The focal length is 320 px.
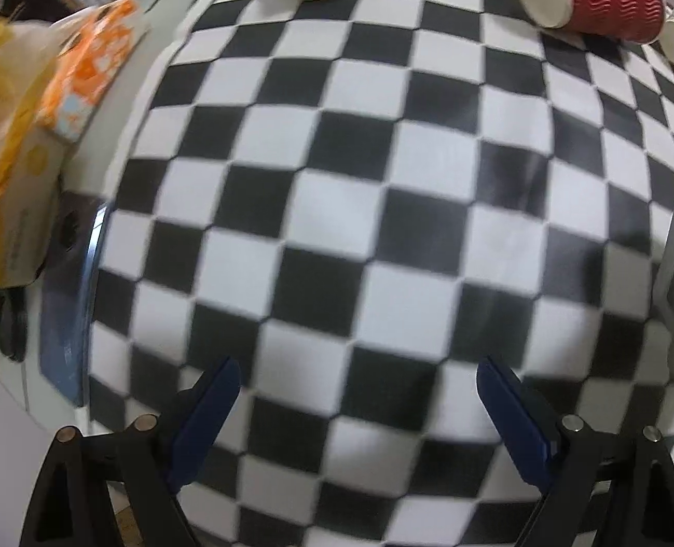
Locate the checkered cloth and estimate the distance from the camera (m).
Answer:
[354, 184], 0.150 m

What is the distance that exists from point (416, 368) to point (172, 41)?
11.48 inches

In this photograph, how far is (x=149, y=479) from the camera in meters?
0.052

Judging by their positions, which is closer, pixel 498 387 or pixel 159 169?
pixel 498 387

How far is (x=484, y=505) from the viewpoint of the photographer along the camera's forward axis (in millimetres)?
126

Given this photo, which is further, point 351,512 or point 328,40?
point 328,40

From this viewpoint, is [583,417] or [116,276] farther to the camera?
[116,276]

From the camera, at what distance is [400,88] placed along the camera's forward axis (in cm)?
15.1

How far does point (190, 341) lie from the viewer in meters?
0.154

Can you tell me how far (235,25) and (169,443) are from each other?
25.3cm

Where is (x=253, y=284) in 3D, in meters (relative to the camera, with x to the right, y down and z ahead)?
(-0.041, 0.006, 0.152)

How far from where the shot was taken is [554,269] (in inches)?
5.22

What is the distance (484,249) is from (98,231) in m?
0.233

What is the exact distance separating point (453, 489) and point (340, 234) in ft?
0.474

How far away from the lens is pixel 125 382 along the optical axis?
0.159m

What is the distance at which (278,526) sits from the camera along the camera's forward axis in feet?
0.456

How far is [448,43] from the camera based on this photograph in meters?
0.150

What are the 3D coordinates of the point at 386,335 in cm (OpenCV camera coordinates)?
(2.2, 2.8, 14.2)
